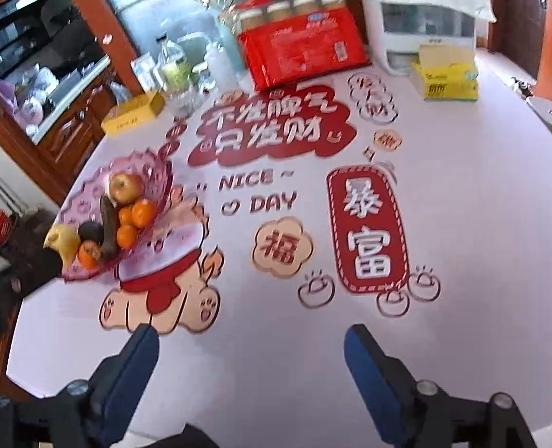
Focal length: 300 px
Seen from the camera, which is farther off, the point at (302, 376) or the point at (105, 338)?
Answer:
The point at (105, 338).
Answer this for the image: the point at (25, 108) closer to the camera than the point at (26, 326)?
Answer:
Nope.
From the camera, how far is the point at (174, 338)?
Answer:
13.4in.
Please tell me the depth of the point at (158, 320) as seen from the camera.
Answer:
14.2in.
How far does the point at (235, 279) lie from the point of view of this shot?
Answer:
14.7in.
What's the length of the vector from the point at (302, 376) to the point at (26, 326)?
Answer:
21.5in.
